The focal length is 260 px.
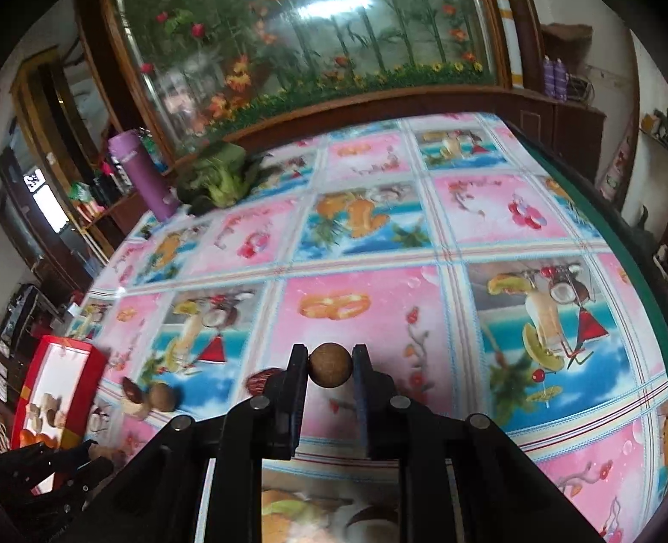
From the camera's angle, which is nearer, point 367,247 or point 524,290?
point 524,290

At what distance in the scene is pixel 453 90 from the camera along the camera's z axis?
33.92 inches

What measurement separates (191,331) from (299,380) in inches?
6.79

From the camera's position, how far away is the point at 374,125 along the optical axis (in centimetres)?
43.1

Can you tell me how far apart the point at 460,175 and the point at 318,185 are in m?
0.188

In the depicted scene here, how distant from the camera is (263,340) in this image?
0.187m

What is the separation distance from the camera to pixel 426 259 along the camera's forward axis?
0.659 feet

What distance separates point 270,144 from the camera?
1127 mm

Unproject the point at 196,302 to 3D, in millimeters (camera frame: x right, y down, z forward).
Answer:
(-140, 30, 242)

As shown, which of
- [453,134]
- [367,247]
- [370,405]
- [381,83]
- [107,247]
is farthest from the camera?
[107,247]

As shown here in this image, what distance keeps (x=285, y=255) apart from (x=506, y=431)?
0.230 m

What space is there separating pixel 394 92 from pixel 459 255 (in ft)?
3.539

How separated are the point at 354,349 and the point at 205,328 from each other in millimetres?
158

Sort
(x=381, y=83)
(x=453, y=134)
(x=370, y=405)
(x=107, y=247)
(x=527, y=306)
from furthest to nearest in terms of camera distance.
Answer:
1. (x=107, y=247)
2. (x=381, y=83)
3. (x=453, y=134)
4. (x=527, y=306)
5. (x=370, y=405)

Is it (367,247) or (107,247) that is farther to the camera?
(107,247)

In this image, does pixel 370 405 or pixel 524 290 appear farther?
pixel 524 290

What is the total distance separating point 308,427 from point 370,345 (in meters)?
0.065

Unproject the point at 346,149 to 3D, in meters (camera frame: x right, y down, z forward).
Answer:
(0.021, -0.200, 0.401)

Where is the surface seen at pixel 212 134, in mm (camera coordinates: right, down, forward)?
(-631, -728, 1138)

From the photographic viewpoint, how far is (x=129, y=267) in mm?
372

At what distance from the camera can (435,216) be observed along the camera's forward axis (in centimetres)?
23.8

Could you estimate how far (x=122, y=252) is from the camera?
1.367ft

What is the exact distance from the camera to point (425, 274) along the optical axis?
0.626ft
